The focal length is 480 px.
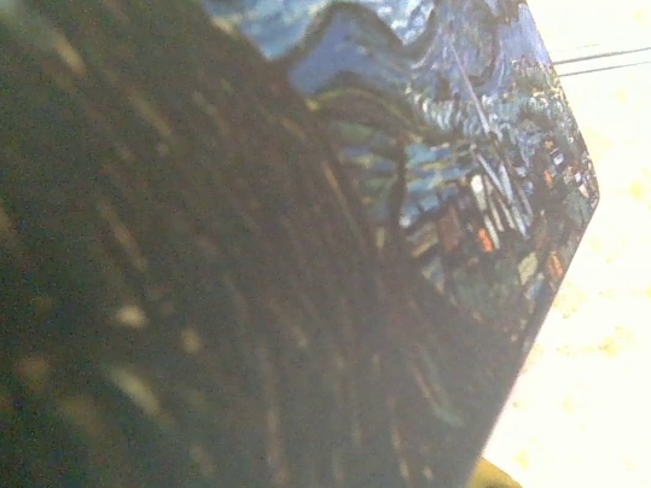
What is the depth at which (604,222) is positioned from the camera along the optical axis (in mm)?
661

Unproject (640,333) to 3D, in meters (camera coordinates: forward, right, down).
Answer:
(0.619, 0.414, 0.118)

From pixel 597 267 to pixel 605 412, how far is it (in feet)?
0.627

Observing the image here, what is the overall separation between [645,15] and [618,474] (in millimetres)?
594

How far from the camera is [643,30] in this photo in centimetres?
66.2

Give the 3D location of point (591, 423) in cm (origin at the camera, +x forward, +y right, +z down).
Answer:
(60.9, 34.6, 23.3)

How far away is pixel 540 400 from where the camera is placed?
62.9 cm

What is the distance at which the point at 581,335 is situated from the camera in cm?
63.6

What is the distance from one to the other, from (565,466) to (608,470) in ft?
0.161

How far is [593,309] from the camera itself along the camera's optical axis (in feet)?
2.099

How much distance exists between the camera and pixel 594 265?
0.652m

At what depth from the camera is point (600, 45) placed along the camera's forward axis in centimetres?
68.0

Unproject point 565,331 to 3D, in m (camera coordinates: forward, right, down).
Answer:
(0.642, 0.327, 0.119)

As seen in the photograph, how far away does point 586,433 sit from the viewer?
1.992 feet

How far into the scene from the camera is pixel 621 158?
0.673m

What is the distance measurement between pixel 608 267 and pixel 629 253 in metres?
0.034
